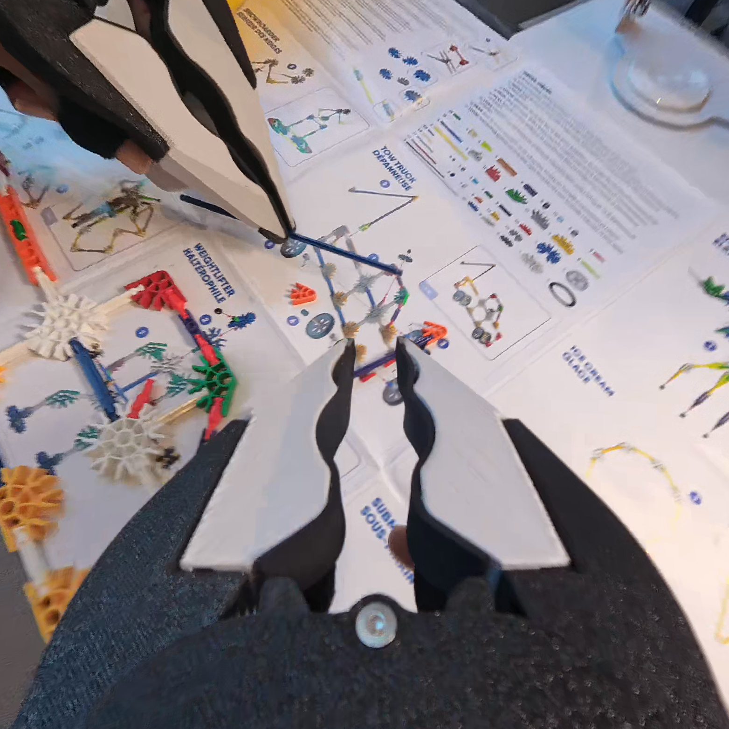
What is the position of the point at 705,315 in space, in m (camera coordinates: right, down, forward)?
(0.212, -0.030, 0.224)

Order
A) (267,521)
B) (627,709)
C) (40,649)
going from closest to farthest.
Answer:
(627,709), (267,521), (40,649)

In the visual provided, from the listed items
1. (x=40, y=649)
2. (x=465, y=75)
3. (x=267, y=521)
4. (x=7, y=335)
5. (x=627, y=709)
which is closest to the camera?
(x=627, y=709)

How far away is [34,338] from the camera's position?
206 millimetres

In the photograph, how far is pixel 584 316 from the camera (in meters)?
0.224

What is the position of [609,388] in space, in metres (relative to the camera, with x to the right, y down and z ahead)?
(0.140, 0.014, 0.206)

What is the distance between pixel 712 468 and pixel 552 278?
136 mm

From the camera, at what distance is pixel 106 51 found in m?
0.148

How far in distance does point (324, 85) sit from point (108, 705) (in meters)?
0.351

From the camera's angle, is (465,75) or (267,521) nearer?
(267,521)

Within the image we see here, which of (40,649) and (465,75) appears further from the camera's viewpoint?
(465,75)

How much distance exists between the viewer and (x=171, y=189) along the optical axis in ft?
0.685

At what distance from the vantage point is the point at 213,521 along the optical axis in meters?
0.070

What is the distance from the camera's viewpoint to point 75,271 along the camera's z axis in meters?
0.229

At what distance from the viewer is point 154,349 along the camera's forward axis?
211 mm

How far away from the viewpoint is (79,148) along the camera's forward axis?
0.263 meters

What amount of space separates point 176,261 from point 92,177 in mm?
87

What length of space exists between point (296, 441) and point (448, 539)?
4.0cm

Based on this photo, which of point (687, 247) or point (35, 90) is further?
point (687, 247)

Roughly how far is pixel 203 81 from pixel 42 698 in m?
0.214

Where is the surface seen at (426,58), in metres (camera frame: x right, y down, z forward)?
(0.050, -0.240, 0.306)

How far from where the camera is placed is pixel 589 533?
65mm

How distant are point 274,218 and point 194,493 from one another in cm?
16.3
